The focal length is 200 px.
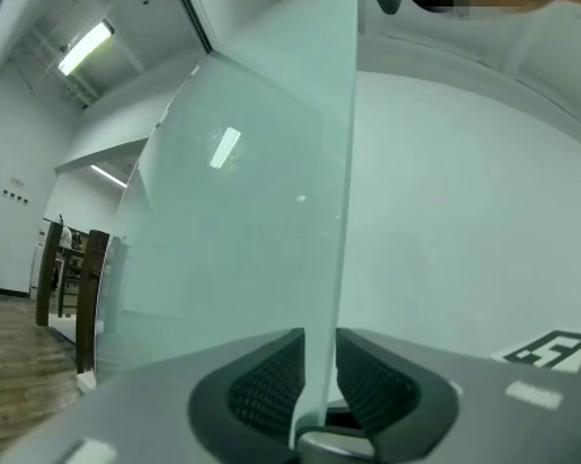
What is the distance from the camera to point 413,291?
1.535ft

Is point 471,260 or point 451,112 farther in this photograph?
point 451,112

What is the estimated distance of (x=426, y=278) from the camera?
46.6 cm

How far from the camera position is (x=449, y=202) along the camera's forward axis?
1.691 ft

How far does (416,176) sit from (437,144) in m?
0.200

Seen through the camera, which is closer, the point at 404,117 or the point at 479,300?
the point at 479,300

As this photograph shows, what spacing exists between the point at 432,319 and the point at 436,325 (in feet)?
0.073

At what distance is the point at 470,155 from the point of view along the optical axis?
0.547m

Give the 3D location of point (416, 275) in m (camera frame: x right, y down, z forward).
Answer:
(0.351, 0.126, 0.478)

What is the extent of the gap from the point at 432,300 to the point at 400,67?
1.156 metres

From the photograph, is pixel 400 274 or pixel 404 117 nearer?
pixel 400 274

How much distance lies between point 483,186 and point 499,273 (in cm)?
31.6

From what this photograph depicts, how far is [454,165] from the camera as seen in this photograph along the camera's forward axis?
0.551 metres

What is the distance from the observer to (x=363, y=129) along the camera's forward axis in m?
0.706

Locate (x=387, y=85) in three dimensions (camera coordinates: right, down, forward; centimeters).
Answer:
(45.8, -74.4, 78.2)

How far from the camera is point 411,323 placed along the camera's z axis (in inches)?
17.41

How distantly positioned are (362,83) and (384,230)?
810 millimetres

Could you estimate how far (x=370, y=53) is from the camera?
855 mm

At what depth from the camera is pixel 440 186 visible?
0.540 metres

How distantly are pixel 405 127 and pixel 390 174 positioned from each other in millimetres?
266

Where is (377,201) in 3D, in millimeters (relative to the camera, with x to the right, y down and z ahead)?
(275, -101, 588)
